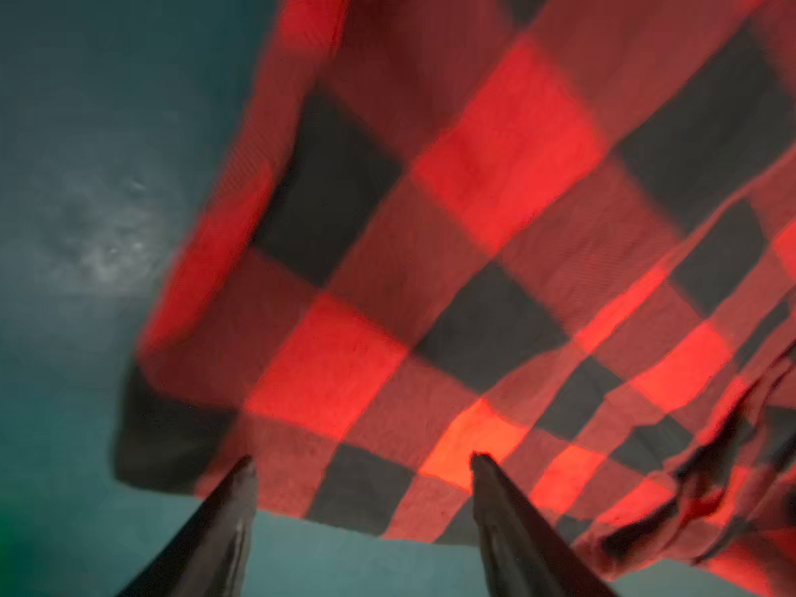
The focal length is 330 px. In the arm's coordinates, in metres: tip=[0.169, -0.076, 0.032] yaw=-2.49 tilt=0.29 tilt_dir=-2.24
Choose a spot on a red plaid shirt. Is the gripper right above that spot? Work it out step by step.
Red plaid shirt: at (459, 233)
Where the gripper would land: (342, 423)
Gap right in the picture ≈ 0.037 m
Gap up in the picture ≈ 0.060 m
Picture right, in the arm's axes = (cos(yaw), sin(yaw)) = (cos(-2.49), sin(-2.49)) = (-0.795, -0.606)
Picture up, in the arm's axes = (-sin(yaw), cos(yaw)) = (0.606, -0.795)
Move = gap right * picture right + gap up * picture up = 0.037 * (-0.795, -0.606) + 0.060 * (0.606, -0.795) = (0.007, -0.070) m
New position = tip + move = (0.169, -0.076) + (0.007, -0.070) = (0.176, -0.146) m
Distance to move = sqrt(0.007^2 + (-0.070)^2) = 0.070 m
Lined up (within 0.02 m)? 0.070 >= 0.02, so no
